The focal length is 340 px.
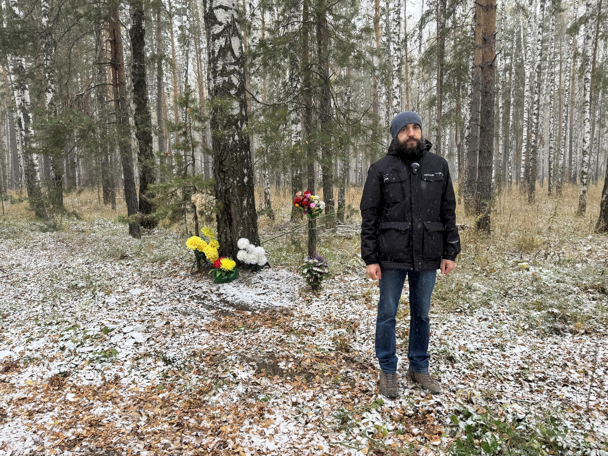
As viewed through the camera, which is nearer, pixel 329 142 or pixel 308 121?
pixel 329 142

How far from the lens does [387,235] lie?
8.92 ft

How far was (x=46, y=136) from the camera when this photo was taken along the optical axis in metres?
7.30

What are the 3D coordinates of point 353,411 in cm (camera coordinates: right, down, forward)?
(41, 152, 278)

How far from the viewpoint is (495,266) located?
5761 mm

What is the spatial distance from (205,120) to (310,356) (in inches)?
177

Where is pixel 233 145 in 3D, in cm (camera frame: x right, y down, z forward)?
(-114, -132, 548)

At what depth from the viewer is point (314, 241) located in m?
5.81

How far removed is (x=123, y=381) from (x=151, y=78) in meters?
29.8

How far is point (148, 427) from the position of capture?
2.66 m

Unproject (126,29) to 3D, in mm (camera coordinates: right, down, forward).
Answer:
(-5855, -6498, 11168)

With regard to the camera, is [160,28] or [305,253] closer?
[305,253]

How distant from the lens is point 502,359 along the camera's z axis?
3.42 meters

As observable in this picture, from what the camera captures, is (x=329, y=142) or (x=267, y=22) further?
(x=267, y=22)

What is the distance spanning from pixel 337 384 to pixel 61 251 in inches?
312

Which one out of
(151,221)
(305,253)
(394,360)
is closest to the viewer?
(394,360)

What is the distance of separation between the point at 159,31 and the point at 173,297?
15.0 metres

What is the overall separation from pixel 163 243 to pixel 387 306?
22.5ft

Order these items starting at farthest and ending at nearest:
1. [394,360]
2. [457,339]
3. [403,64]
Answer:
[403,64]
[457,339]
[394,360]

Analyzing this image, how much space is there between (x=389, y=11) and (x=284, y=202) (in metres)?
9.58

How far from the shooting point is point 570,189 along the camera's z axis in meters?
18.8

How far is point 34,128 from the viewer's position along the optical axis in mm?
7210

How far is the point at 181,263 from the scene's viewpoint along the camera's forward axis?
6.58 metres
